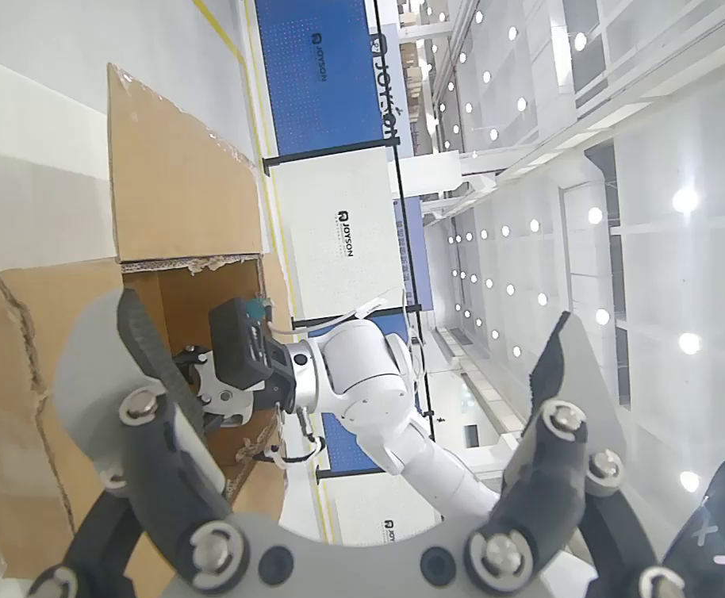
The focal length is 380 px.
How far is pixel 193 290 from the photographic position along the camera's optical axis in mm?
508

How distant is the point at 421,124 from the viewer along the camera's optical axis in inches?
284.50

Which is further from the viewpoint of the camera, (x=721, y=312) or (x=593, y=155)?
(x=593, y=155)

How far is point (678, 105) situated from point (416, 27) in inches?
184.11

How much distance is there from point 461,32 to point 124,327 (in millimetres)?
8065

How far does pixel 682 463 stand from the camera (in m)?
4.02

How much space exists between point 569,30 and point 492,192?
2.67 m

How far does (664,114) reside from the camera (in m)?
3.68

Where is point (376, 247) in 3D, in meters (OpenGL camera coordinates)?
(0.096, 0.358, -2.631)

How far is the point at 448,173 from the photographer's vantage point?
5.70 metres

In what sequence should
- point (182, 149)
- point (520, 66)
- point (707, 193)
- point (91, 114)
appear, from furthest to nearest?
point (520, 66) > point (707, 193) > point (91, 114) > point (182, 149)

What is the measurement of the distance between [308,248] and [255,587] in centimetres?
272.2

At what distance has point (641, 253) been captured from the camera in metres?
4.32

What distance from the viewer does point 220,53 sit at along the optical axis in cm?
223.5

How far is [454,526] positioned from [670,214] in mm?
5013

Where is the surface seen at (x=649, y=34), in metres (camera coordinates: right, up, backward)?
(2.876, 2.652, -3.571)

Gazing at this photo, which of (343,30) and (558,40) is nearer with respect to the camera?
(343,30)

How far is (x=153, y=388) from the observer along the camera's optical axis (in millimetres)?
85

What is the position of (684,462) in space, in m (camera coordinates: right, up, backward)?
(3.567, -1.814, -3.999)

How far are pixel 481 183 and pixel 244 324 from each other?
646.1 centimetres

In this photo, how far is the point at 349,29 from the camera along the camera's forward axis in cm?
212.7

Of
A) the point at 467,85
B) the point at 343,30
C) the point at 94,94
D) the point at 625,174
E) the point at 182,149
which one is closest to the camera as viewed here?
the point at 182,149

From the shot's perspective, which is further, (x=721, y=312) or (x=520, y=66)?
(x=520, y=66)
